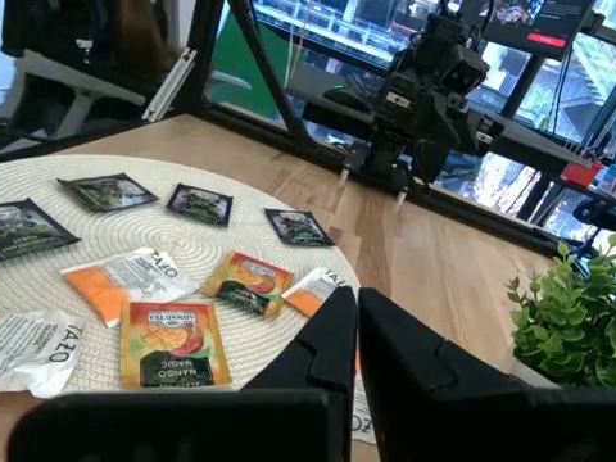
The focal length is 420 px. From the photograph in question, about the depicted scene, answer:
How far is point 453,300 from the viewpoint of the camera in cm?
46.9

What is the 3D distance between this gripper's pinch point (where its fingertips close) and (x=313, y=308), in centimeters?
25.8

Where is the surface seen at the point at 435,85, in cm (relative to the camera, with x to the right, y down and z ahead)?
(16.9, -19.2, 54.3)

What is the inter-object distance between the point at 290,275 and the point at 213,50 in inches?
17.78

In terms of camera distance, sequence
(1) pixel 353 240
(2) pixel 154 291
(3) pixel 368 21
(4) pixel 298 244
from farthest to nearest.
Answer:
(3) pixel 368 21 > (1) pixel 353 240 > (4) pixel 298 244 > (2) pixel 154 291

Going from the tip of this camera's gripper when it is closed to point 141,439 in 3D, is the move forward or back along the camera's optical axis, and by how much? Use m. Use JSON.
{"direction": "back", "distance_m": 0.073}

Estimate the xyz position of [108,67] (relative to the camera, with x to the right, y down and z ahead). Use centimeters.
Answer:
(-34.3, -28.1, 72.3)

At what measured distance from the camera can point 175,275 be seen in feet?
1.104

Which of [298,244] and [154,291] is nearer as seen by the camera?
[154,291]

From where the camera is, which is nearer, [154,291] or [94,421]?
[94,421]

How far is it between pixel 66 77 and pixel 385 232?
1.993 feet

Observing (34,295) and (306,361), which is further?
(34,295)

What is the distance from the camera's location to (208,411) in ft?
0.113

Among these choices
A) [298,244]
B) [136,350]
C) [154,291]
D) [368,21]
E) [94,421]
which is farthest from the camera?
[368,21]

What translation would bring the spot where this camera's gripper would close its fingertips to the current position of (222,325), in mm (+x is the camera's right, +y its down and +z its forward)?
(-76, 50, 198)

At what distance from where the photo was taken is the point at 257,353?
29.4cm

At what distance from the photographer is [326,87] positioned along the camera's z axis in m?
1.003

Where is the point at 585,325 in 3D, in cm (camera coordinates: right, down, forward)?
(18.8, 6.4, 27.3)

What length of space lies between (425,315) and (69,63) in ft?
2.331

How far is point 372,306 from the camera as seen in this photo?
0.091 metres

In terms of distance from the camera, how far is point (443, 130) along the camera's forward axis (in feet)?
1.625

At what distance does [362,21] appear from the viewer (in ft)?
9.324

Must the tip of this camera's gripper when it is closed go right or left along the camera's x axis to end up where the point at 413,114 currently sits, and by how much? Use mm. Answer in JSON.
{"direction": "right", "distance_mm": 120}

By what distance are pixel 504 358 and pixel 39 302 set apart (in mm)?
398

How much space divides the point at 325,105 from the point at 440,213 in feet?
1.195

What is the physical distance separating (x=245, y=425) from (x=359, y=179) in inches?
27.96

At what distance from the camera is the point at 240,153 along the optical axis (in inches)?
25.56
